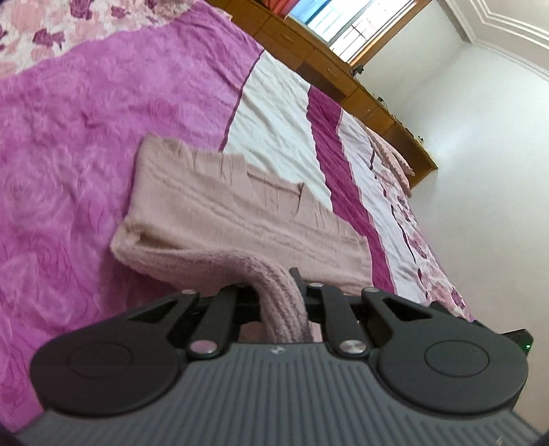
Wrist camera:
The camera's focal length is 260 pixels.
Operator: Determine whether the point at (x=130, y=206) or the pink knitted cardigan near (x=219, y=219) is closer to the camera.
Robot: The nearer one is the point at (x=130, y=206).
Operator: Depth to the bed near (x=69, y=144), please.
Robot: Roughly 23.0 centimetres from the viewpoint.
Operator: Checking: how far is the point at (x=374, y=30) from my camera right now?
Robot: Approximately 239.2 centimetres.
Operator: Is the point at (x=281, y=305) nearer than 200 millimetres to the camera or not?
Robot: yep
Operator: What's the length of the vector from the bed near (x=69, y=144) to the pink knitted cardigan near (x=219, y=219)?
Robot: I get 22.7 centimetres.
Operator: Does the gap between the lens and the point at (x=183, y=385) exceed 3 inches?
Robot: nope
